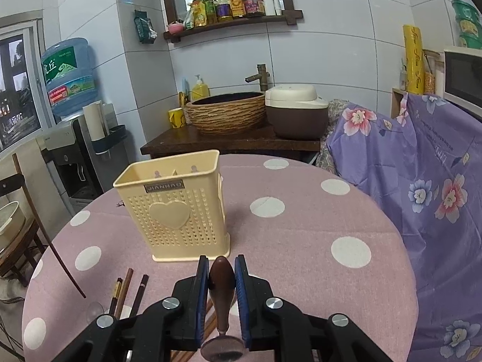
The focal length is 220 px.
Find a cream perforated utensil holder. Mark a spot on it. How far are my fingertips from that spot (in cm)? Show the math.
Where the fingertips would meet: pixel (223, 266), depth ≈ 12.9 cm
Cream perforated utensil holder: pixel (172, 196), depth ≈ 27.1 cm
Forward = object depth - fingertip depth = 27.1 - 12.9 = 14.2 cm
Right of the fingertips ≈ -6.3 cm
Down from the fingertips ≈ -5.0 cm
Straight-line distance = sqrt(forward^2 + right^2 + down^2) = sqrt(14.2^2 + (-6.3)^2 + (-5.0)^2) = 16.3 cm
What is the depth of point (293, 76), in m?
0.958
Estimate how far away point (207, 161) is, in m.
0.309
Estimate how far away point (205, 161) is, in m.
0.309
